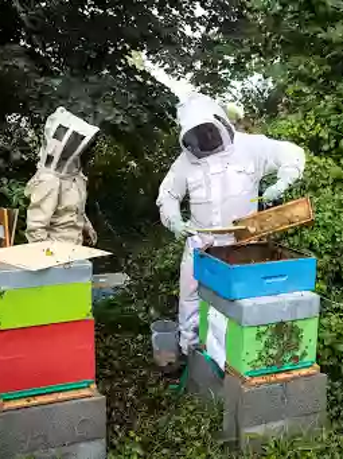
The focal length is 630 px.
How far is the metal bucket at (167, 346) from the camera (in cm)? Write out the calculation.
Opposite edges: (162, 319), (168, 372)
Actual size ≈ 37.9 cm
Size in the image = √((168 − 162)² + (372 − 319)²) = 53 px
Depth = focal length × actual size ÷ size in the image = 630 × 37.9 ÷ 53 = 450.5 cm
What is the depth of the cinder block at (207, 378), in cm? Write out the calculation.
Opposite edges: (203, 352), (203, 397)
Actual size ≈ 28.8 cm
Size in the image = 397 − 352 = 45 px
Depth = focal length × actual size ÷ size in the image = 630 × 28.8 ÷ 45 = 403.2 cm
